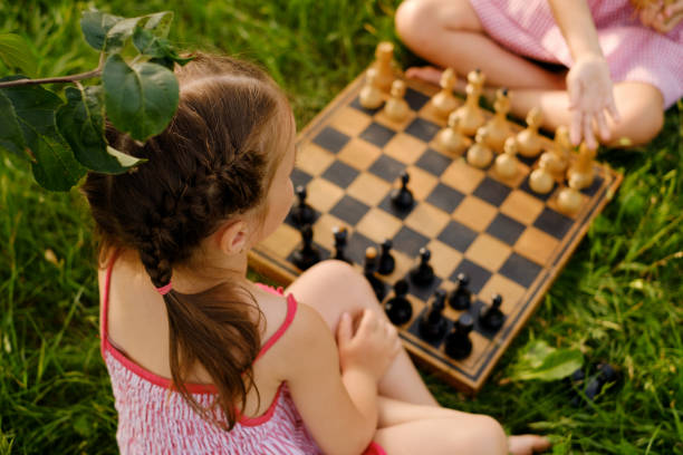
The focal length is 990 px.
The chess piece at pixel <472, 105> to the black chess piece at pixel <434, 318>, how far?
About 262 mm.
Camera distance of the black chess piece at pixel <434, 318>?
About 947 mm.
